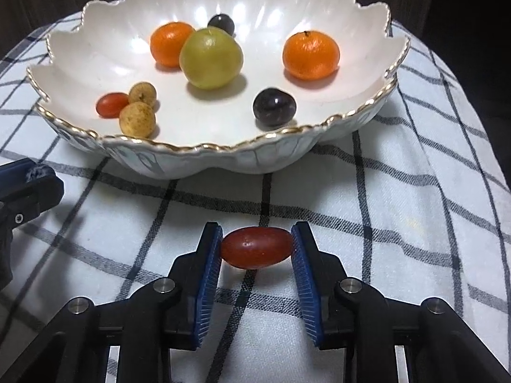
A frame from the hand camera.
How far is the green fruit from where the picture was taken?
19.6 centimeters

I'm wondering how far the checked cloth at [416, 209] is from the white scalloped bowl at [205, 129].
14.7 centimeters

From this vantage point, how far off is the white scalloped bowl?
19.9 centimeters

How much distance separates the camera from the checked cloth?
15.7 centimeters

